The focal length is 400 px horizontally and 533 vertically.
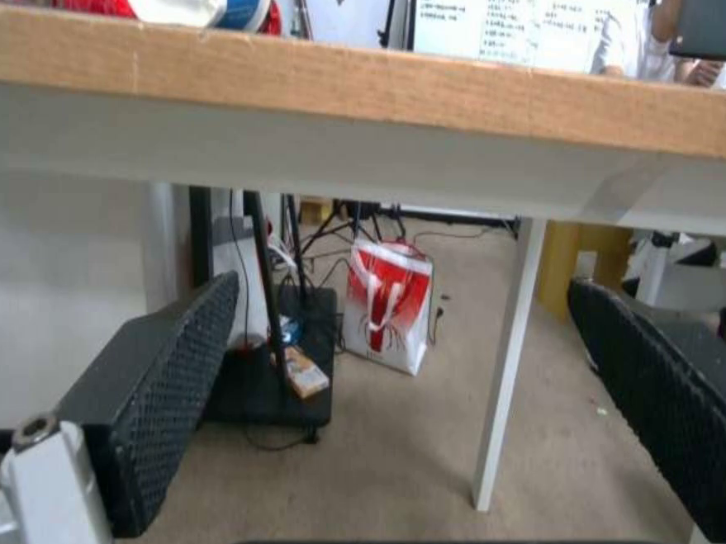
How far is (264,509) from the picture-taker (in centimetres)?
91.3

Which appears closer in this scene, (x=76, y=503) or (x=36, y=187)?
(x=76, y=503)

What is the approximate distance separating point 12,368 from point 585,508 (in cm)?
138.0

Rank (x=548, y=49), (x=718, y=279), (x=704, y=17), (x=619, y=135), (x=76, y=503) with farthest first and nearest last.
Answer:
(x=548, y=49) → (x=718, y=279) → (x=704, y=17) → (x=619, y=135) → (x=76, y=503)

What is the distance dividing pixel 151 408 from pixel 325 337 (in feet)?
4.285

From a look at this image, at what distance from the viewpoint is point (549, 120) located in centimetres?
15.7

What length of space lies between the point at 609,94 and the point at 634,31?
1855 mm

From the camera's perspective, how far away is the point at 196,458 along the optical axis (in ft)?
3.325

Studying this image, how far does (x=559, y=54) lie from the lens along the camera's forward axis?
244.6cm

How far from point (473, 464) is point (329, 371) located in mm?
453

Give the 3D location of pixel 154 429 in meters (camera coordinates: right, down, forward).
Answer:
(-0.038, 0.022, 0.074)

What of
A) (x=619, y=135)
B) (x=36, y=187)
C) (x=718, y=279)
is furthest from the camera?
(x=718, y=279)

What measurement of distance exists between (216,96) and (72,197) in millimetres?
860

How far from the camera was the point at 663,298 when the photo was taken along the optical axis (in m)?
1.315

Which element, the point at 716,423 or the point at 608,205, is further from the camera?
the point at 608,205

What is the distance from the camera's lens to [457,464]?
3.513 feet

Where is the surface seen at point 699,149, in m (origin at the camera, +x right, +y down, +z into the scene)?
(0.137, -0.037, 0.159)

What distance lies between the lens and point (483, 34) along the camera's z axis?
2400mm

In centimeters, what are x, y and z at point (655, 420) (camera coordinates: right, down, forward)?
(6.5, 2.5, 8.8)

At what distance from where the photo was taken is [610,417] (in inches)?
50.64

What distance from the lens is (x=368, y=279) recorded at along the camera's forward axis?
136.0 centimetres

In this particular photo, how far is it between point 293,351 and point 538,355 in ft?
3.169
